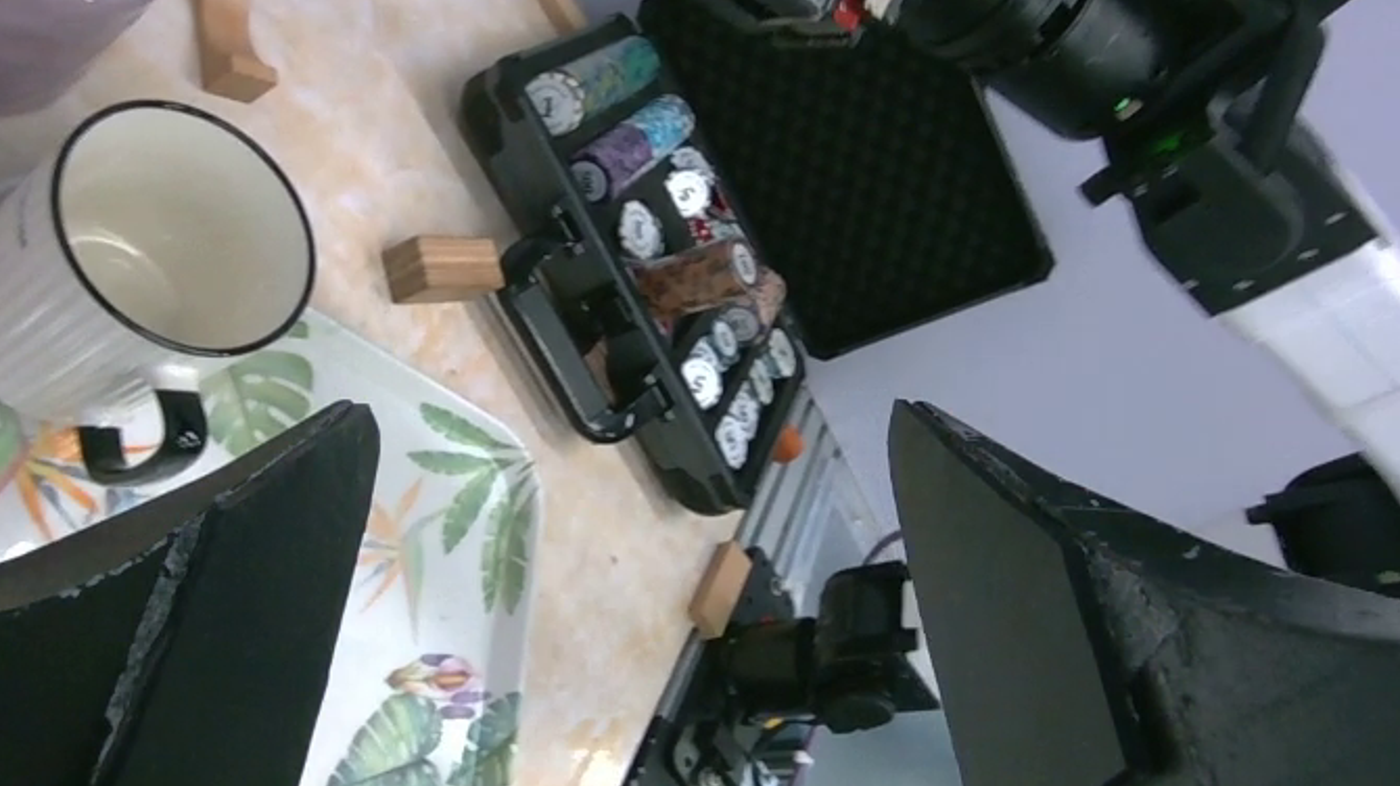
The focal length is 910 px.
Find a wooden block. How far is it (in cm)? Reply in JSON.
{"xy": [446, 270], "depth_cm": 48.3}
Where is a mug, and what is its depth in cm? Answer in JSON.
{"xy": [130, 274], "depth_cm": 36.1}
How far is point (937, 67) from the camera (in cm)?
66.3
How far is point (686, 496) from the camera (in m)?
0.623
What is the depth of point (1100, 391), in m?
0.772
